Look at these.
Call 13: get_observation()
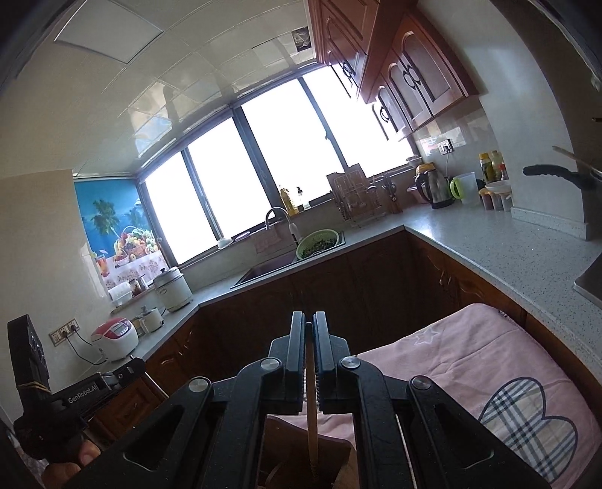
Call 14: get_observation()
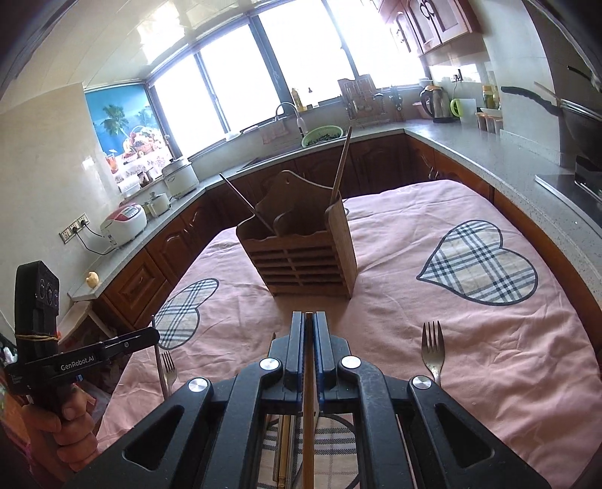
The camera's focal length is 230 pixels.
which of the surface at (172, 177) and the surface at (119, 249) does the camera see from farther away surface at (172, 177)
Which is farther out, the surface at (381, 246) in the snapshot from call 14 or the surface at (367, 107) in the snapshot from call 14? surface at (367, 107) in the snapshot from call 14
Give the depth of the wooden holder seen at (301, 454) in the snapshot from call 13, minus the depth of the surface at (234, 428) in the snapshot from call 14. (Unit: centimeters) 13
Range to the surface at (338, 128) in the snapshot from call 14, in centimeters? 136
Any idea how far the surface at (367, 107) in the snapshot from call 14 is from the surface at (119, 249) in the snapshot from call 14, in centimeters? 183
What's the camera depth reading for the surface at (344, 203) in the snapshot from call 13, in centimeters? 147
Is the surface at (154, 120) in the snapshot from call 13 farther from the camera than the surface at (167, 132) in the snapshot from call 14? nope
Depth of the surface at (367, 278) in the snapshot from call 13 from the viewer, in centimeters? 119
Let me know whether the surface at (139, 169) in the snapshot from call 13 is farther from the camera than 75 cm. yep
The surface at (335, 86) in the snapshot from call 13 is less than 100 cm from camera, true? nope
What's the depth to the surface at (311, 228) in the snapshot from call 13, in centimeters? 170
